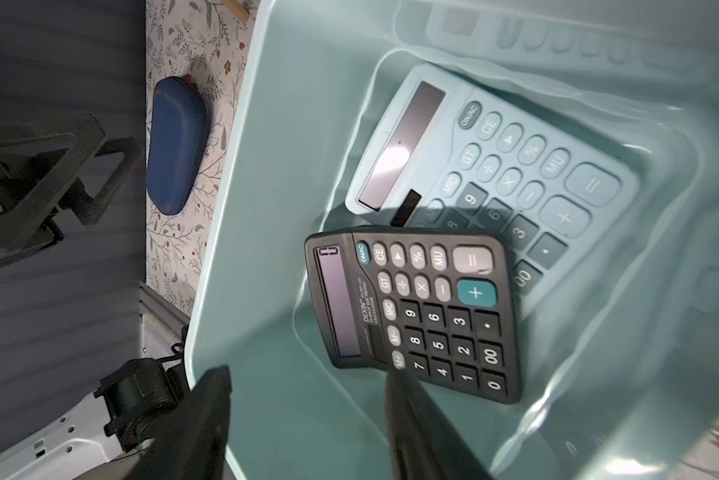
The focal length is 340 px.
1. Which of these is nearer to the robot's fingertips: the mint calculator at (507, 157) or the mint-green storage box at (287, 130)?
The mint-green storage box.
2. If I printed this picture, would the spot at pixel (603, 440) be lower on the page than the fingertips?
Yes.
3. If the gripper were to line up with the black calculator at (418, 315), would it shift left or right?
Right.
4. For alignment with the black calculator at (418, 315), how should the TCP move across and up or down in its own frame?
78 millimeters to the right, 100 millimeters down.
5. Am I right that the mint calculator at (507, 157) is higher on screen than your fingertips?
Yes.
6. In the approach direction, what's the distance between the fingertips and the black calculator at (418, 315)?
Roughly 125 millimeters.
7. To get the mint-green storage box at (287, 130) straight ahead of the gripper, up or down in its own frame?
Up.
